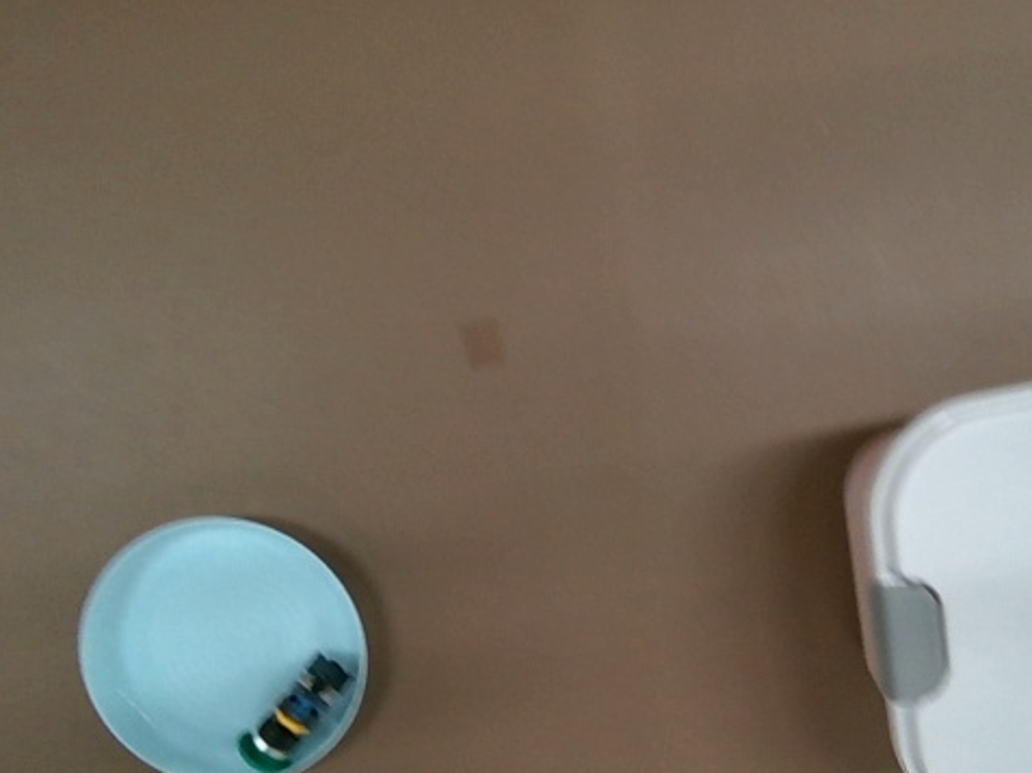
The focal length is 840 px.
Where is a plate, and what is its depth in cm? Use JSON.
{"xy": [204, 620], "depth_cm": 57.1}
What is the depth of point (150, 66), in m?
0.526
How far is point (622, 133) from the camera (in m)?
0.548
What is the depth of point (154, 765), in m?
0.563
